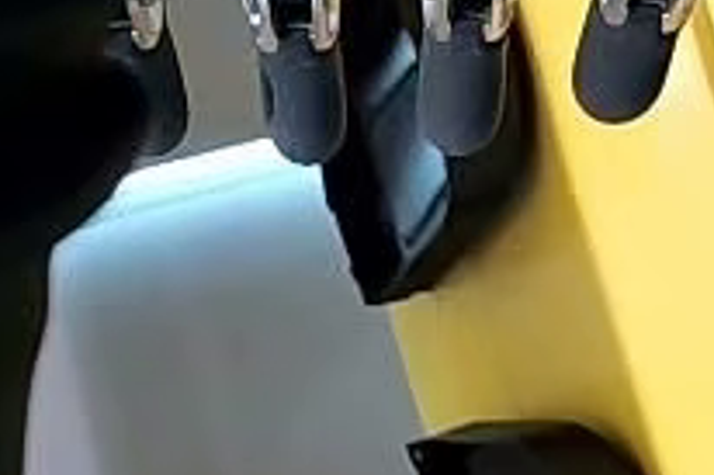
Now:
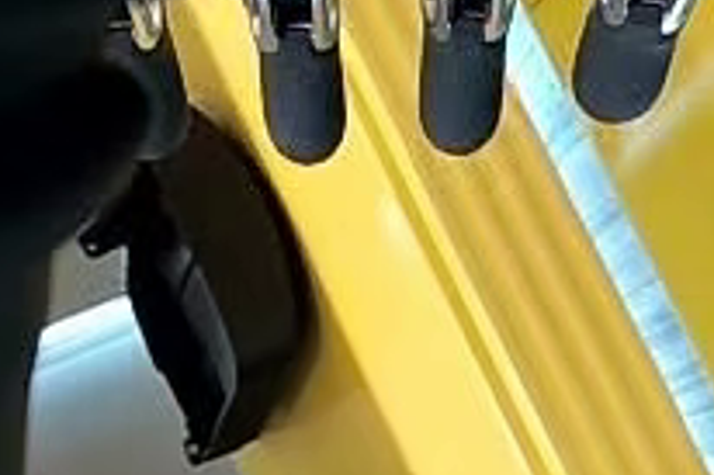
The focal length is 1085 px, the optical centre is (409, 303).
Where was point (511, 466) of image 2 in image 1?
out of view
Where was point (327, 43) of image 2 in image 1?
on the gripper
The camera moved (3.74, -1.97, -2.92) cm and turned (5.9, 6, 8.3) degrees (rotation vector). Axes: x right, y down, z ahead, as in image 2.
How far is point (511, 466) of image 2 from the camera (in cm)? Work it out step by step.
Match in image 1: out of view, so can't triangulate
Estimated depth ~ 33.8 cm
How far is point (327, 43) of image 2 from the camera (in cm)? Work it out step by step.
Match in image 1: it moves with the camera, so can't triangulate
Estimated depth ~ 17.0 cm
